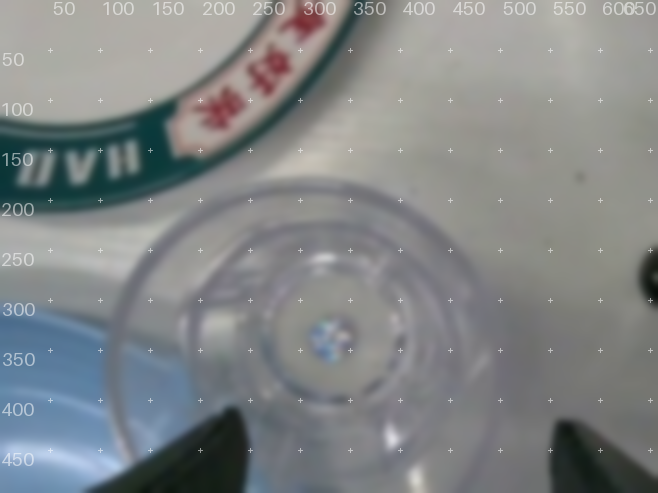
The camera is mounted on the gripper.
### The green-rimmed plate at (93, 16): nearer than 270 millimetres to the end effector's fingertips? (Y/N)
Y

